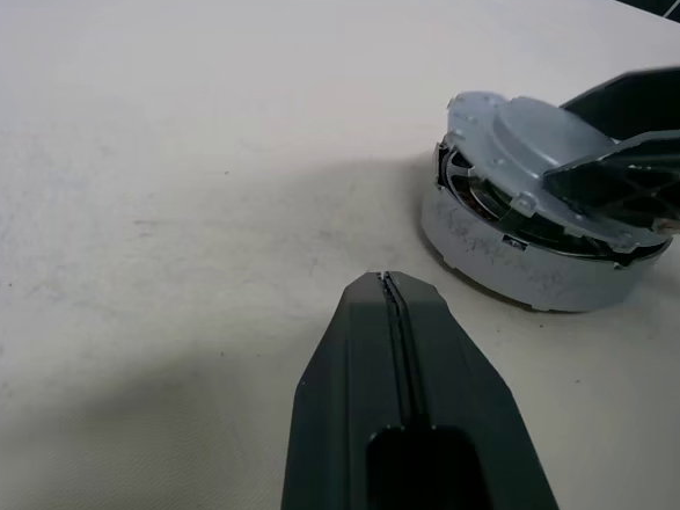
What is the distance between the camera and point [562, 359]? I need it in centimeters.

15.5 cm.

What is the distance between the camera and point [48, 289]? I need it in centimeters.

14.3 cm.

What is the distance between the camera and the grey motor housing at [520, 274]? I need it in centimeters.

15.8 cm.

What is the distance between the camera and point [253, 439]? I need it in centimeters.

11.5 cm.

